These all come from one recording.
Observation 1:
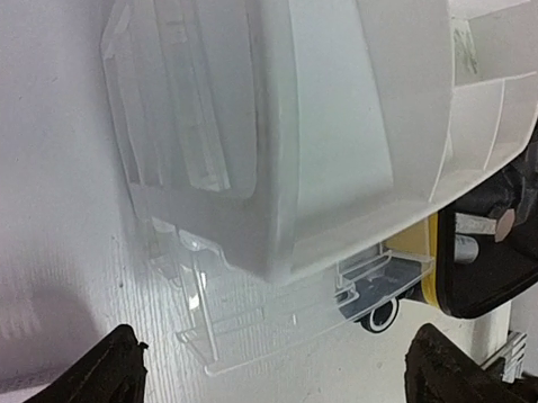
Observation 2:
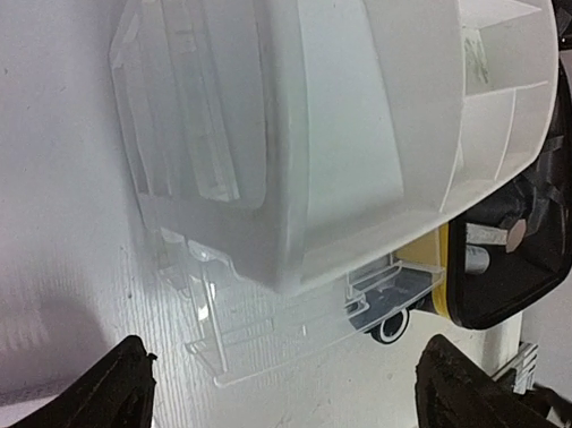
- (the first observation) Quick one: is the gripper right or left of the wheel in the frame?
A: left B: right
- A
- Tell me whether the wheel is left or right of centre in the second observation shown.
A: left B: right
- B
